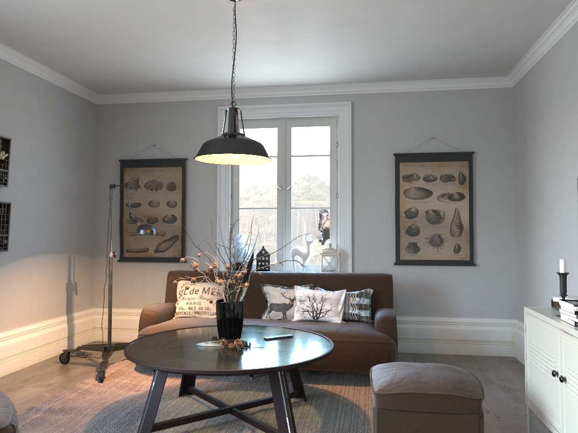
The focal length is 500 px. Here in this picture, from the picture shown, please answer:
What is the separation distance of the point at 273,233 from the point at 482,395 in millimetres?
3151

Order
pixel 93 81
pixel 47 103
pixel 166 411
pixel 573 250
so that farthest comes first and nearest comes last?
pixel 93 81
pixel 47 103
pixel 573 250
pixel 166 411

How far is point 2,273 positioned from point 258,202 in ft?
8.10

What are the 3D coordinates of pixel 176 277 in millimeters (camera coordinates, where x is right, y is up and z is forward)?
(-1085, -616, 4821)

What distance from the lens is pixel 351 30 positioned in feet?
12.5

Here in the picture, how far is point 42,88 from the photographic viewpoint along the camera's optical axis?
15.5 feet

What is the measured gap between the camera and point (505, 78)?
4939 mm

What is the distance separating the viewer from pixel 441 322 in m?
4.98

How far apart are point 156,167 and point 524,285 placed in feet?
12.8

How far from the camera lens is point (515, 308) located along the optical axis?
490cm

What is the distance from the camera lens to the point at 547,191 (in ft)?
13.2

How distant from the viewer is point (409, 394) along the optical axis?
2491 millimetres

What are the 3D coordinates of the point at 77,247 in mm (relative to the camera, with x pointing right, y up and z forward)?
(-2236, -365, 5281)

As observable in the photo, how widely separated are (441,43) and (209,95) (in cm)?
251

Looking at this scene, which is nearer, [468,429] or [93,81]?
[468,429]

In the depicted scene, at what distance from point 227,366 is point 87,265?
342 cm

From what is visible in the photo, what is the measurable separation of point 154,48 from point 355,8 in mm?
1752

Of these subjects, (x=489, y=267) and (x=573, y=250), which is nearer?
(x=573, y=250)

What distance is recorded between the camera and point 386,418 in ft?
8.26

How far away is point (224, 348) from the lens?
10.0 feet

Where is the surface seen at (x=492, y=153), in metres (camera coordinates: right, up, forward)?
(2.03, 0.60, 4.99)

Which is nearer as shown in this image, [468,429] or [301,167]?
[468,429]

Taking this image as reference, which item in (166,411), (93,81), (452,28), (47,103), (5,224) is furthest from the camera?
(93,81)
